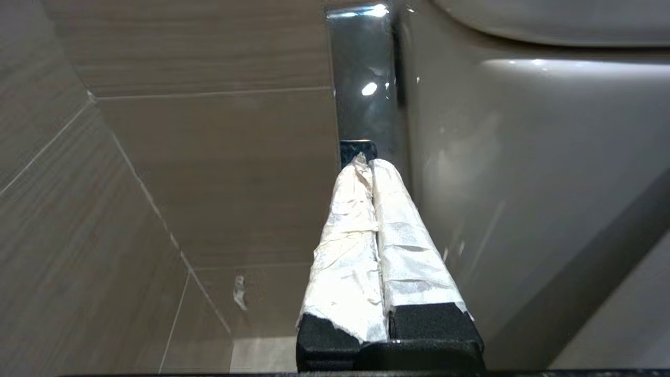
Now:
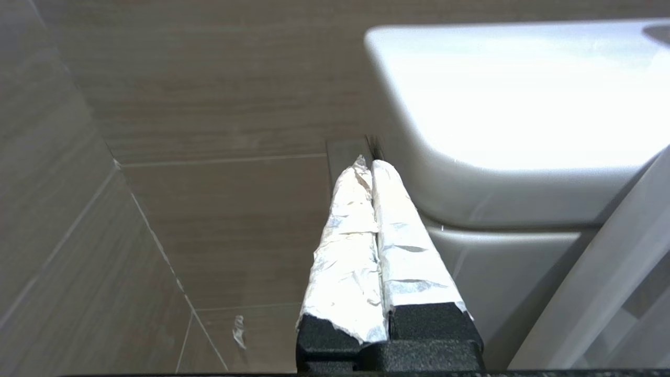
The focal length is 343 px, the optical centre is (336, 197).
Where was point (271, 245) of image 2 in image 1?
[271, 197]
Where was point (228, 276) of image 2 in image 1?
[226, 231]
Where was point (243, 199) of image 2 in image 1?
[238, 142]
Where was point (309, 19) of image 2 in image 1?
out of view
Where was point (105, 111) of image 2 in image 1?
[70, 28]
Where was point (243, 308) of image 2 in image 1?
[246, 267]
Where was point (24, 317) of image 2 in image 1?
out of view
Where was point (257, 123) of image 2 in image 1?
[250, 47]
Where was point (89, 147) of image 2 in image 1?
[50, 69]
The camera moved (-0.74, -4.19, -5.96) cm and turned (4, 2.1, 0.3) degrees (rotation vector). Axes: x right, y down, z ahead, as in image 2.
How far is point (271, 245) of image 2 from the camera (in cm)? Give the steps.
Match in image 1: (271, 197)
Lens distortion: small
Without the rotation = (271, 197) rotated by (-4, -2.1, -0.3) degrees = (258, 221)
Shift in y = 221 − 245 = -24 px
Pixels from centre = 221 − 197 = 24 px
Depth = (focal length × move down − pixels from centre × move ahead) / shift = (343 × (-4.19) − 24 × (-5.96)) / (-24) = (-1437.17 − (-143.04)) / (-24) = -1294.13 / (-24) = 53.9 cm
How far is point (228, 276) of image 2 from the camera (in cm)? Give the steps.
Match in image 1: (226, 231)
Lens distortion: small
Without the rotation = (226, 231) rotated by (-4, -2.1, -0.3) degrees = (211, 257)
Shift in y = 257 − 276 = -19 px
Pixels from centre = 257 − 197 = 60 px
Depth = (focal length × move down − pixels from centre × move ahead) / shift = (343 × (-4.19) − 60 × (-5.96)) / (-19) = (-1437.17 − (-357.6)) / (-19) = -1079.57 / (-19) = 56.8 cm
